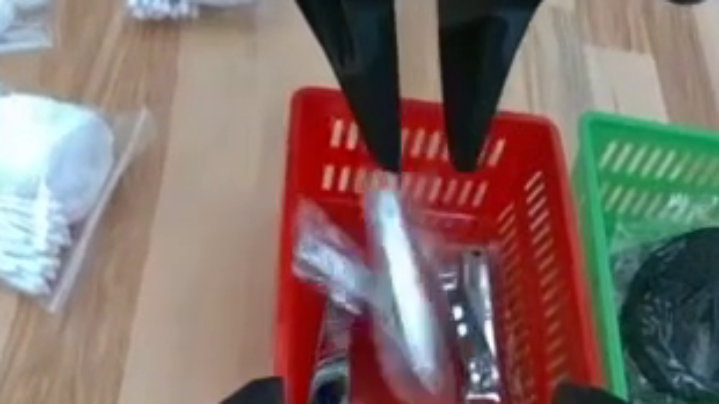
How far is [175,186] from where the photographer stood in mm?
340

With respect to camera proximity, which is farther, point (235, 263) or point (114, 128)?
point (114, 128)

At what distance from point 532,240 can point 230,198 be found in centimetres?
13.5

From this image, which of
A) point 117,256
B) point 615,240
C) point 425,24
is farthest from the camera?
point 425,24

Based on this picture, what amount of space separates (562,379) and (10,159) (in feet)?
0.777

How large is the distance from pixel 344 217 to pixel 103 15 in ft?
0.556

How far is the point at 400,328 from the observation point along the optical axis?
0.282m

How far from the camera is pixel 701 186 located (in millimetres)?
353

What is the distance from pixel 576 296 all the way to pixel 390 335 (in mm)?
72

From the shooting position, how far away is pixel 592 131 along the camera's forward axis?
33.1cm

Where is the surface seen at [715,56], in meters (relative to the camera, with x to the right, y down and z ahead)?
(0.214, -0.086, 0.463)

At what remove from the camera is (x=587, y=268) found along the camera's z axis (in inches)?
11.43

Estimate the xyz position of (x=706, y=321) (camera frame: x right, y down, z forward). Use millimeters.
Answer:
(138, 48, 297)

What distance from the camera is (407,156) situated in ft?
1.098

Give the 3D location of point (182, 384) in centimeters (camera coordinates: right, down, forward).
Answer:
(-7.0, 7.1, 28.7)

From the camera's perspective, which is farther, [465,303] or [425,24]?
[425,24]

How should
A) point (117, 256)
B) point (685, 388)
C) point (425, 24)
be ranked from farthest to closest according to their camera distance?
point (425, 24) > point (117, 256) > point (685, 388)

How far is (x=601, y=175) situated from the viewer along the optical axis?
1.142 ft

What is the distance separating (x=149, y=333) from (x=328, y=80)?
166 millimetres

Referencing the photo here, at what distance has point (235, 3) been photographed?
40.4 centimetres

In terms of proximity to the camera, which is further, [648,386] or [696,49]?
[696,49]

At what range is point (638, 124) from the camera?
33.4cm

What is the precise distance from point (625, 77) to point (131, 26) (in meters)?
0.273
